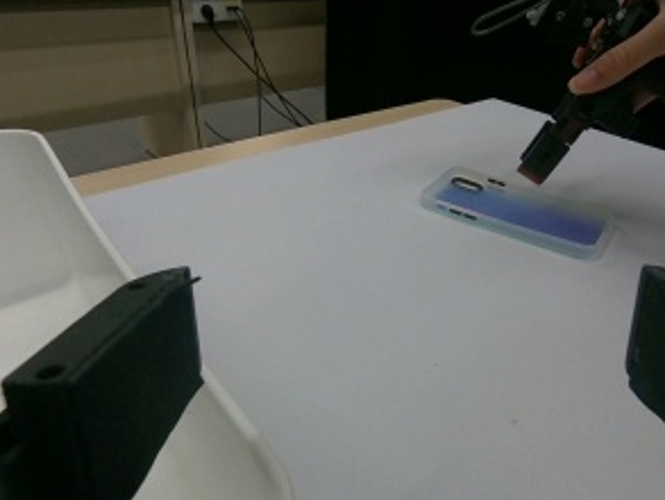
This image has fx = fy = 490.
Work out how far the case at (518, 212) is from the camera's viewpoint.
40.5 centimeters
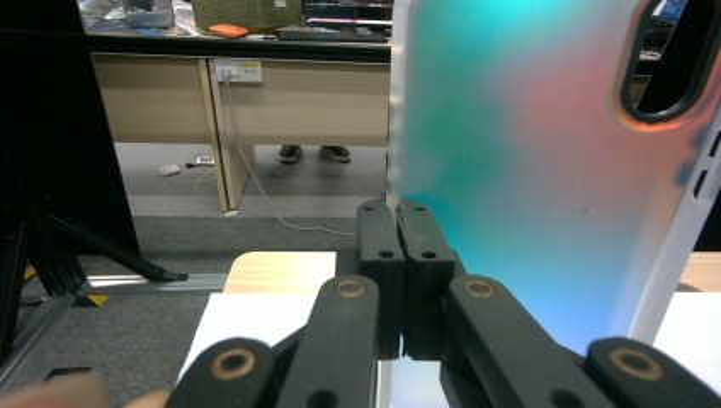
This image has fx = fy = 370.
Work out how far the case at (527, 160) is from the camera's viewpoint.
12.2 centimeters
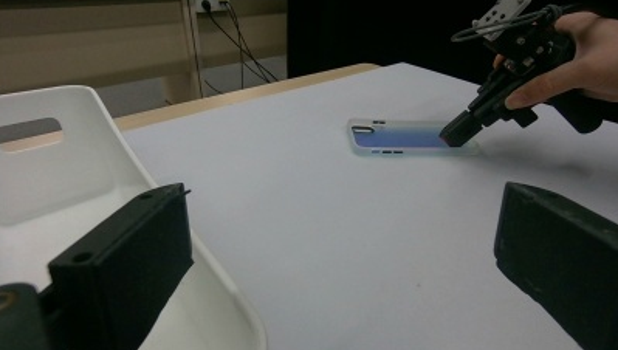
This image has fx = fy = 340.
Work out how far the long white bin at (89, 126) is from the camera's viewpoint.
27.4 centimeters
